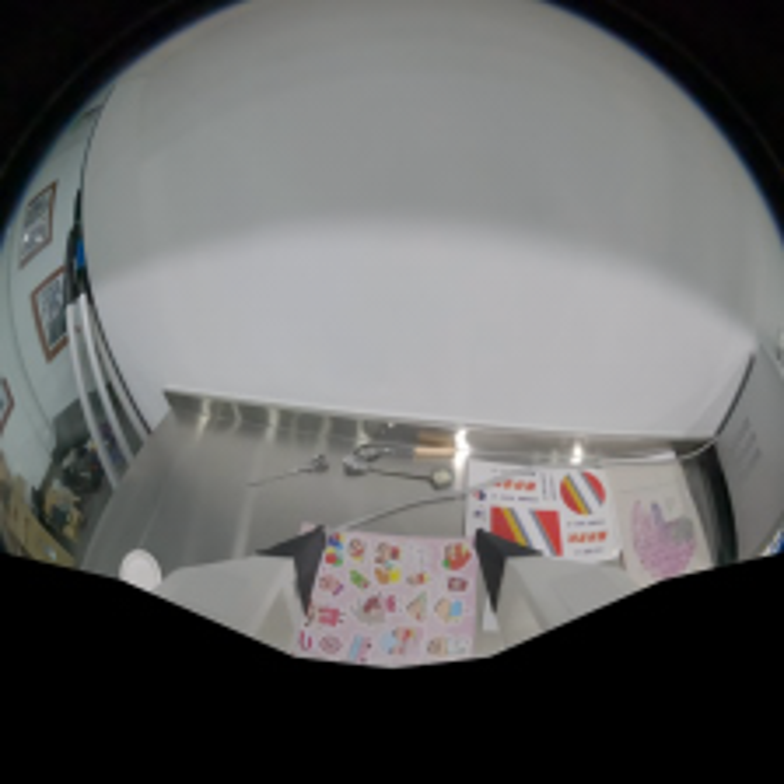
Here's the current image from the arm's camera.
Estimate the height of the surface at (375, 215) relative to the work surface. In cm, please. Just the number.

30.9

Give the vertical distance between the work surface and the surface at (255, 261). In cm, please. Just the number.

26.5

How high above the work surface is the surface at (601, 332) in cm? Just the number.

20.3

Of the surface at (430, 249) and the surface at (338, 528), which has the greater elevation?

surface at (430, 249)

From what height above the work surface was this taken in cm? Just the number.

34.3

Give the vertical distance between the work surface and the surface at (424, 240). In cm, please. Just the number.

28.2

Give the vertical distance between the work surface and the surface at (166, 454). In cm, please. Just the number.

0.0

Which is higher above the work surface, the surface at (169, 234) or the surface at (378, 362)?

surface at (169, 234)

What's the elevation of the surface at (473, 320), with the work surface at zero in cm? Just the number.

19.5

